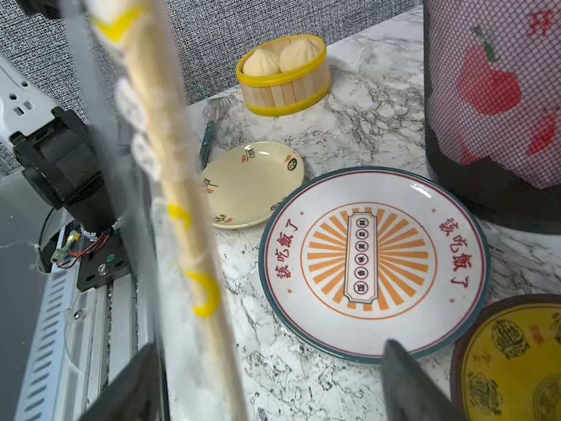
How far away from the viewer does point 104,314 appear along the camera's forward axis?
0.353 meters

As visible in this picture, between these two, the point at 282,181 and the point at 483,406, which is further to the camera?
the point at 282,181

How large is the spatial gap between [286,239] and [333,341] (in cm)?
11.4

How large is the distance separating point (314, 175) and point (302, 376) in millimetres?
228

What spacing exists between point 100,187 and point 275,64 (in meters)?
0.334

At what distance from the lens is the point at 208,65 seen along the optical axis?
68.6 centimetres

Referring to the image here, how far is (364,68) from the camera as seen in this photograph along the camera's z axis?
582 mm

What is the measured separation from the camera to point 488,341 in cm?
24.5

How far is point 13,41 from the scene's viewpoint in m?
0.537

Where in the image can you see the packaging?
(105, 65)

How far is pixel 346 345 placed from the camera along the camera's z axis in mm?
256

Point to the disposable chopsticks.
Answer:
(172, 140)

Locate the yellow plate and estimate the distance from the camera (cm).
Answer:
(518,348), 24.2 cm

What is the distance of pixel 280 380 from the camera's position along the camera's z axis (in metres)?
0.268

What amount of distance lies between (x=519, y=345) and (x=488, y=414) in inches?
2.09

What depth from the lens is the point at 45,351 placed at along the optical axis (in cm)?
33.6

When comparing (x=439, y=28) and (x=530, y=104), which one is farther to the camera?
(x=439, y=28)

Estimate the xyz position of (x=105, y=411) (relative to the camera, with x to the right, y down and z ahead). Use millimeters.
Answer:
(-38, 40, 71)

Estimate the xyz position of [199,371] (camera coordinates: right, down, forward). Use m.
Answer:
(-0.071, 0.129, 0.289)
